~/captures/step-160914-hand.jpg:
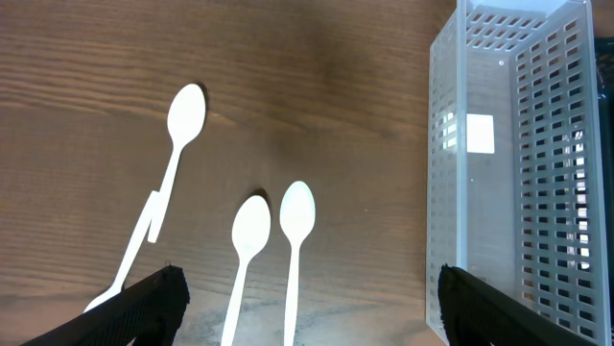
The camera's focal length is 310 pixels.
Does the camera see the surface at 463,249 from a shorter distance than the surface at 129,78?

yep

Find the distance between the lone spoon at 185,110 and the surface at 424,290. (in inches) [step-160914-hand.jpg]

12.7 inches

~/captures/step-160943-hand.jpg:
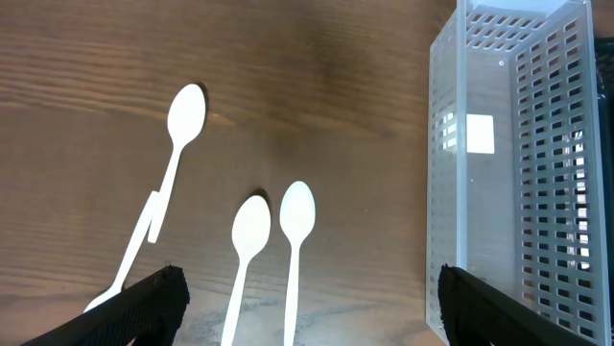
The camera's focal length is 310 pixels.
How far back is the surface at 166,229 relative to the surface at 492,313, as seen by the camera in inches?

10.0 inches

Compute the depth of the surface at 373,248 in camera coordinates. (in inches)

13.3 inches

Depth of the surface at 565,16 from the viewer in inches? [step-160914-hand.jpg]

11.9 inches

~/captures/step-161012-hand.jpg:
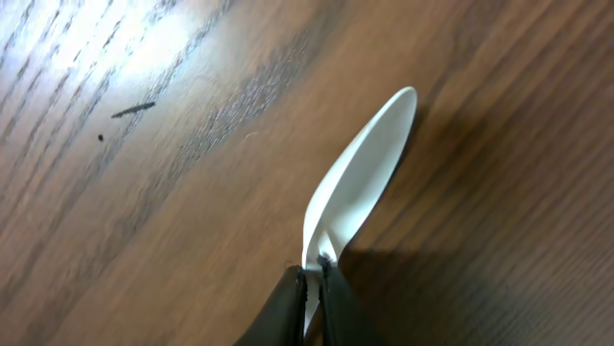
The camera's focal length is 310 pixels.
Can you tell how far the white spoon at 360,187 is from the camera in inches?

4.1 inches

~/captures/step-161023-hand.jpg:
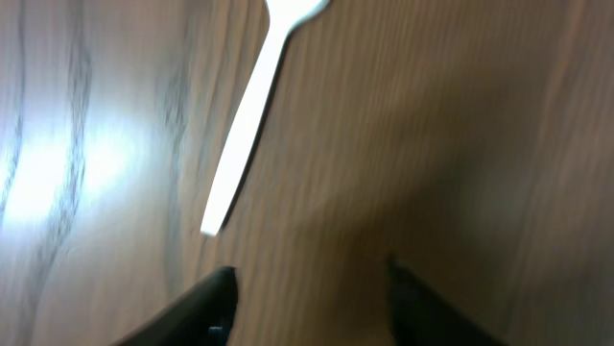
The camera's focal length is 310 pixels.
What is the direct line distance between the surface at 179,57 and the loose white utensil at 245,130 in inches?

1.7 inches

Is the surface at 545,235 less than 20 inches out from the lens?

yep

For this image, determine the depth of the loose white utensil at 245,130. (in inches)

5.9 inches

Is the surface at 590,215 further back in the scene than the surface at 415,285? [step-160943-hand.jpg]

nope

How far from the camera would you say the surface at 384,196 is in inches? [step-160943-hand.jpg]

13.6 inches

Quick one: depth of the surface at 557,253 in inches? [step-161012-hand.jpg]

4.8 inches

